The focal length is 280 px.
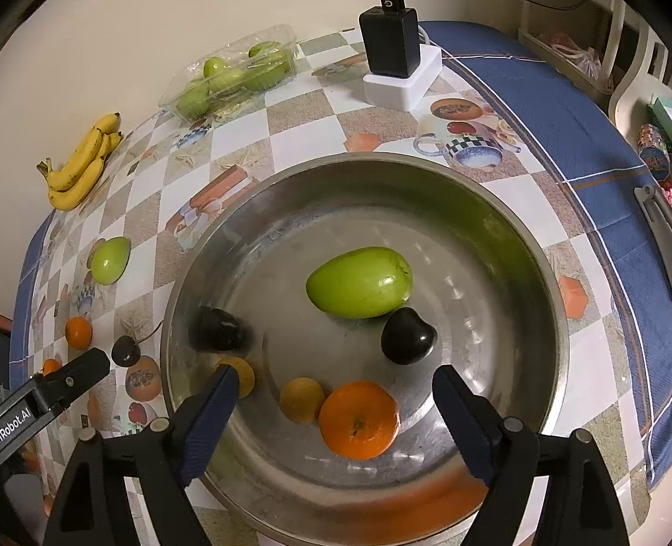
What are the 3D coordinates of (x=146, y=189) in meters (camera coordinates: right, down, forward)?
(-0.226, -0.105, 0.265)

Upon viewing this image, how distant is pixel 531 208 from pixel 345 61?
0.922ft

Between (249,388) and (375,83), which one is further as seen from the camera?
(375,83)

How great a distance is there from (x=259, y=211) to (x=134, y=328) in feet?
0.523

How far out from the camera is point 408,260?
167 mm

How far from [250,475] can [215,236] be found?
0.154 meters

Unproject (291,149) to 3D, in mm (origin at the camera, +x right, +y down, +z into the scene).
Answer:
(-39, -111, 228)

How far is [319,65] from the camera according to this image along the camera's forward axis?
28.4 cm

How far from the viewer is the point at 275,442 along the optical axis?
143 millimetres

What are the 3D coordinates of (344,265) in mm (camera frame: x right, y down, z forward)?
(4, -4, 140)

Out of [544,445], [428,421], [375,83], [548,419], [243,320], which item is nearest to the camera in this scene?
[544,445]

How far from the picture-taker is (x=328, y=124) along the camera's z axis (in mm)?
232

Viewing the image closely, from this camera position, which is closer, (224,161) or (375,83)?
(375,83)

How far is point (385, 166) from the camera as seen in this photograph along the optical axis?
16.4cm

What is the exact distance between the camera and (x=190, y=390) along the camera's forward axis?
14.6 cm

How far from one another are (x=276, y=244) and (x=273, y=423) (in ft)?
0.390

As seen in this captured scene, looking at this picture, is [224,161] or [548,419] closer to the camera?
[548,419]

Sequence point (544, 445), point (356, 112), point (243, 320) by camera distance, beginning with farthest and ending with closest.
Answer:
point (356, 112)
point (243, 320)
point (544, 445)

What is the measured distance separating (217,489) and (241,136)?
30.3cm

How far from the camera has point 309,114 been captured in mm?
244

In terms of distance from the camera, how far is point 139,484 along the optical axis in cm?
14.3

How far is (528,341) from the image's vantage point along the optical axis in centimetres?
12.1

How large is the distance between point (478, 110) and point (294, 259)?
0.224m
